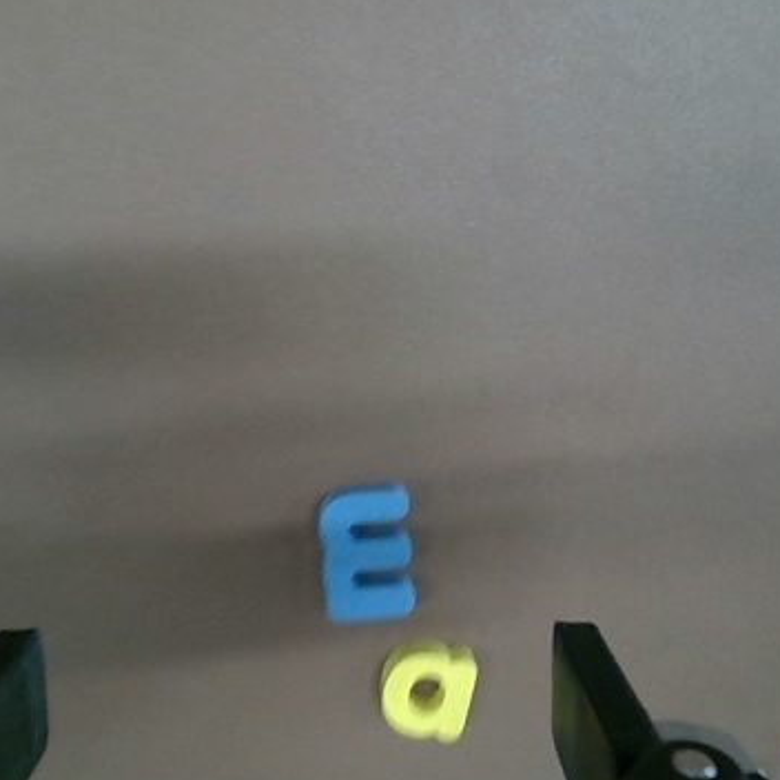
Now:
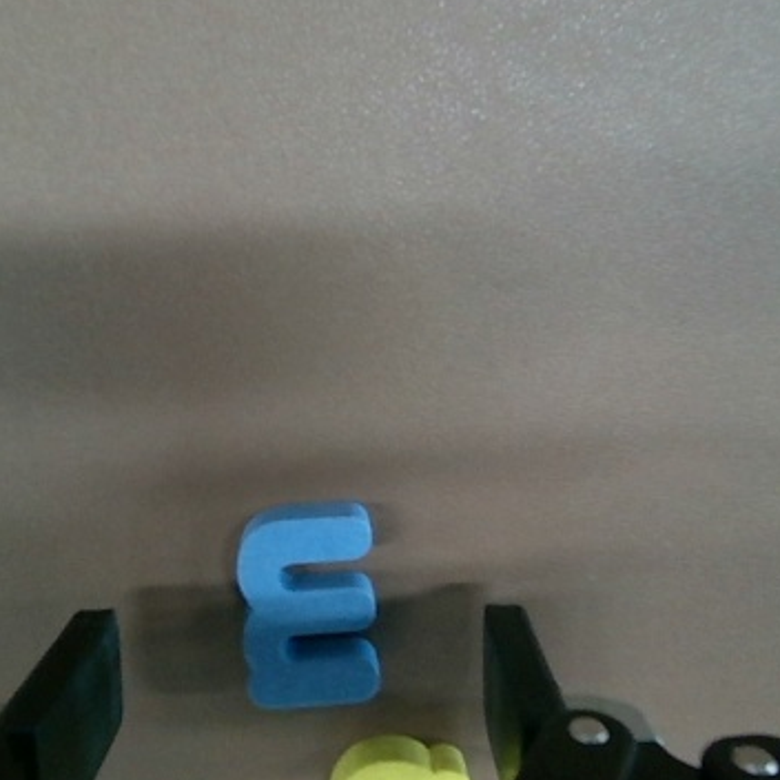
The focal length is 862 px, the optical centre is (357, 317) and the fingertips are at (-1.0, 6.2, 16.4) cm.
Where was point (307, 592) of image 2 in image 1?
[366, 543]
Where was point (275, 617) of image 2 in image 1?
[343, 559]
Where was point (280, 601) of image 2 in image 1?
[347, 548]
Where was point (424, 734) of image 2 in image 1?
[448, 638]
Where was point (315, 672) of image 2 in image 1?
[372, 595]
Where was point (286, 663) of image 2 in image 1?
[352, 589]
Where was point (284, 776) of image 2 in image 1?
[346, 653]
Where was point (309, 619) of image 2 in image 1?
[366, 562]
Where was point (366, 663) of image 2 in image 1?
[407, 589]
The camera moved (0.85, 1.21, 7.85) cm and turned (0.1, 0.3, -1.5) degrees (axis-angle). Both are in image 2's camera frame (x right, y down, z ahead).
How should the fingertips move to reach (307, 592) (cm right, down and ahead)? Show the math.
In image 1: (366, 543)
Lens distortion: small
Without the rotation = (366, 543) rotated by (-0.1, -0.3, 1.5) degrees = (356, 545)
Shift in x = 356 − 307 = 49 px
Pixels from centre = 356 − 357 = -1 px
Depth = (focal length × move right − pixels from centre × move ahead) / shift = (862 × 0.85 − (-1) × 7.85) / 49 = (732.7 − (-7.85)) / 49 = 740.55 / 49 = 15.1 cm
Right of the camera = (x − centre x) × depth / focal length = (307 − 357) × 15.1 / 862 = -0.9 cm
Down from the camera = (y − centre y) × depth / focal length = (592 − 317) × 15.1 / 862 = 4.8 cm
Offset = (right, down, depth) − fingertips = (-0.9, 4.8, 15.1) − (-1.0, 6.2, 16.4) = (0.1, -1.4, -1.3) cm
Is that point where the fingertips would close? maybe
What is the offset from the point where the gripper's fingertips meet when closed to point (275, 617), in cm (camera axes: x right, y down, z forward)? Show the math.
In image 1: (343, 559)
Lens distortion: small
Without the rotation = (343, 559) rotated by (-0.1, -0.3, 1.5) degrees = (332, 560)
Shift in x = 332 − 275 = 57 px
Pixels from centre = 332 − 357 = -25 px
Depth = (focal length × move right − pixels from centre × move ahead) / shift = (862 × 0.85 − (-25) × 7.85) / 57 = (732.7 − (-196.25)) / 57 = 928.95 / 57 = 16.3 cm
Right of the camera = (x − centre x) × depth / focal length = (275 − 357) × 16.3 / 862 = -1.6 cm
Down from the camera = (y − centre y) × depth / focal length = (617 − 317) × 16.3 / 862 = 5.7 cm
Offset = (right, down, depth) − fingertips = (-1.6, 5.7, 16.3) − (-1.0, 6.2, 16.4) = (-0.6, -0.5, -0.1) cm
Is that point where the fingertips would close? yes
